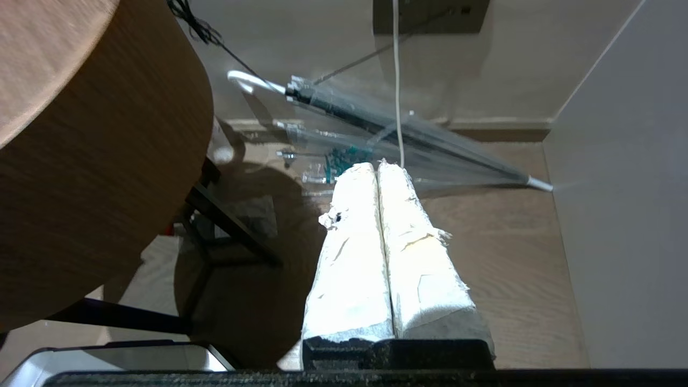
How far does pixel (22,131) lie from the point of view of this shot? (in centimetres)

19.3 cm

How far back from the lens is pixel (598,354)? (in centimetres)

62.0 cm

How far into the scene is pixel (480,286), counting from the camera? (in centimetres)

71.8 cm

Which of these is closer to the viewer: pixel (353,287) or pixel (586,145)?

Pixel (353,287)

What's the z-distance of pixel (482,267) from the camera? (in centimetres)

73.2 cm

Pixel (562,44) — depth? (in centimetres)

57.8 cm

I want to know how far pixel (482,267) is from pixel (353,287). (in centimetres)

73.2 cm

